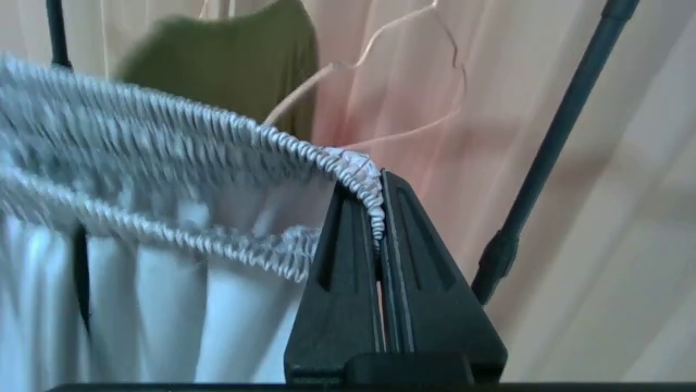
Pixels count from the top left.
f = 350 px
Estimate the distance between the camera and pixel (584, 296). I need it in mm. No need to be exact. -> Its depth is about 686 millimeters.
Compute the norm of the vector from pixel (374, 115) to pixel (624, 262). I need it in mm. No need to be exact. -> That's roughly 528 millimeters.
Please compute the straight-line distance between pixel (654, 199) and pixel (584, 296). I need it in mm. No need to be exact. -> I'd say 219 millimeters.
Give me the direct distance from pixel (641, 98) to pixel (672, 72). I need it in mm. No need to be exact. -> 47 millimeters or so.
Would you say pixel (624, 262) is behind pixel (641, 98), depth-wise, from the camera's view? Yes or no? -> Yes
Which of these is closer to the viewer: pixel (672, 72) or pixel (561, 230)? -> Should be pixel (672, 72).
